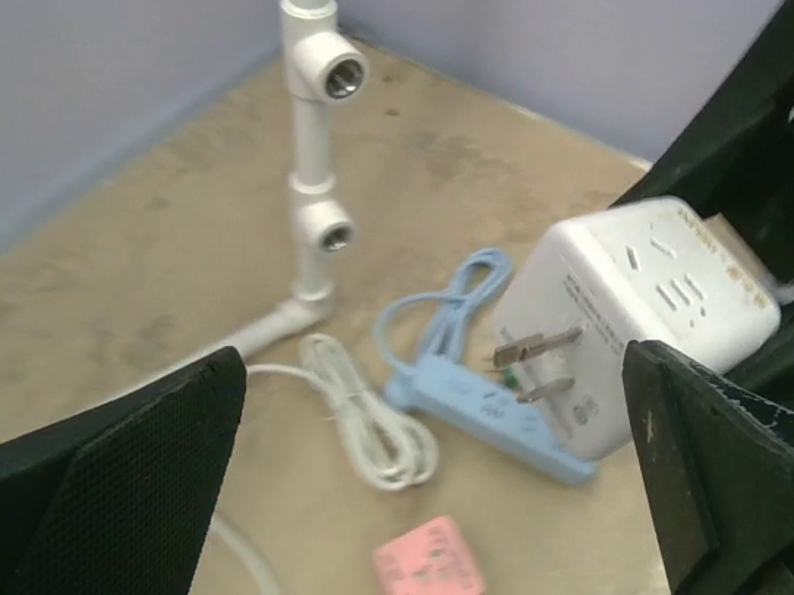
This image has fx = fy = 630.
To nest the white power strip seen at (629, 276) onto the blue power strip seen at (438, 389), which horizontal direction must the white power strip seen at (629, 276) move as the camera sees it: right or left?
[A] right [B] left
B
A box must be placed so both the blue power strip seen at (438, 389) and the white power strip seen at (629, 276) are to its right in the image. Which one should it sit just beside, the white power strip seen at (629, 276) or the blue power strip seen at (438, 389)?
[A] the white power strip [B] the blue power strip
B
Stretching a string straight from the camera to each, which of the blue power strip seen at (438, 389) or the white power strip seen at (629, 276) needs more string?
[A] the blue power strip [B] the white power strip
A
